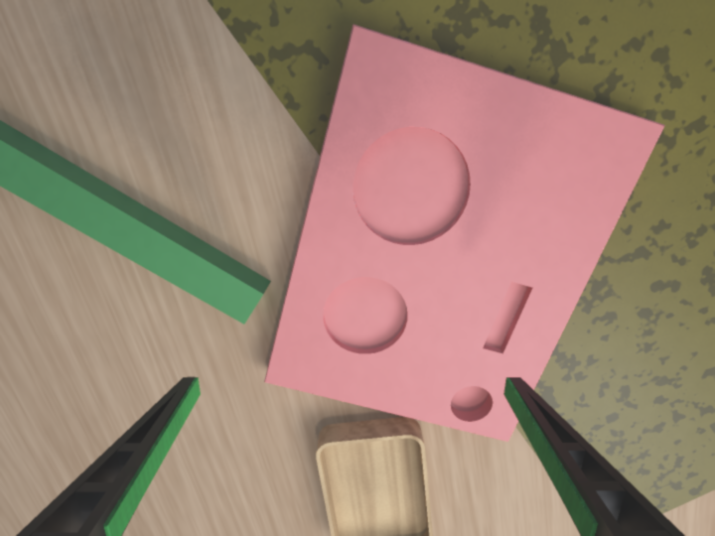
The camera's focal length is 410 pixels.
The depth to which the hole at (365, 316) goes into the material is 0.4 centimeters.
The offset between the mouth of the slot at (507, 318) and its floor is 0.4 centimeters.
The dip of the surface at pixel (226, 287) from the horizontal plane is 0 degrees.
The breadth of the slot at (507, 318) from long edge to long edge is 0.8 centimeters.
